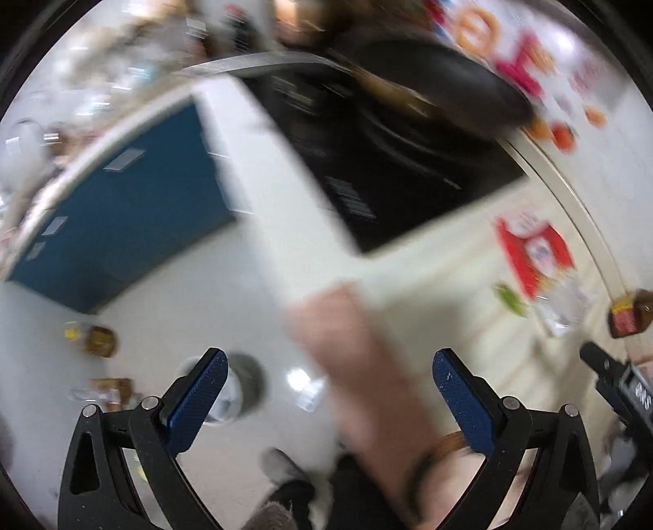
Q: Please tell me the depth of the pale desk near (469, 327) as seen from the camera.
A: 258 mm.
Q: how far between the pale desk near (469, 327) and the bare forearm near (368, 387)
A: 139 mm.
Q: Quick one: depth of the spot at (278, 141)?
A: 355 mm.
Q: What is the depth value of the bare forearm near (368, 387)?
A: 235 mm.
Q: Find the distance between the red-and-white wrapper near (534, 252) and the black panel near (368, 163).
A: 299 mm.
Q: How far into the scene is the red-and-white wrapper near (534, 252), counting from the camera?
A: 295 mm.
